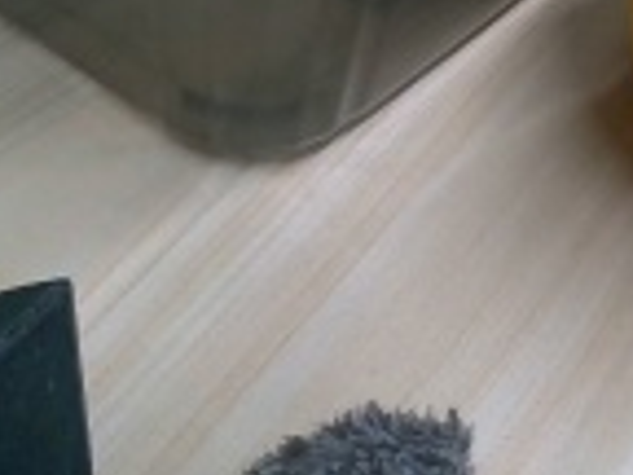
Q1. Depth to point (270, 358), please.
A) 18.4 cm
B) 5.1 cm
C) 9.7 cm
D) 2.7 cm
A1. A

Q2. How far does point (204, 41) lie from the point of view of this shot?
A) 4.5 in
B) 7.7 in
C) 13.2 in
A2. B

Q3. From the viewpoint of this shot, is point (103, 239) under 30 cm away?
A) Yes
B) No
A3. A

